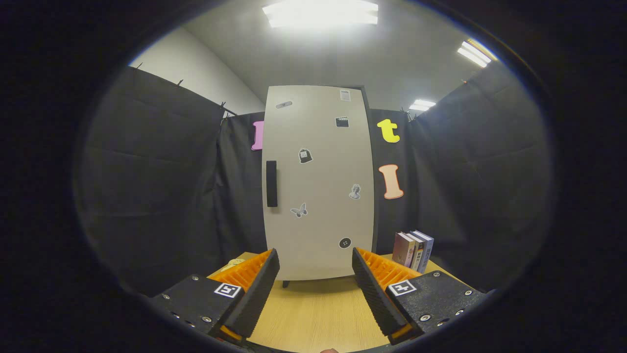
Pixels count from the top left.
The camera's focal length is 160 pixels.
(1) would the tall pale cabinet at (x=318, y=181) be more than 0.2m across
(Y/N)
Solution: Y
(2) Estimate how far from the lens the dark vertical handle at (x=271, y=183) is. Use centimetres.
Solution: 45.9cm
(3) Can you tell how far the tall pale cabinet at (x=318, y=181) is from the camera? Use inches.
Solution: 19.1in
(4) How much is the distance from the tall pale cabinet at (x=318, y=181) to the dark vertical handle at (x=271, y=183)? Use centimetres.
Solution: 14.1cm
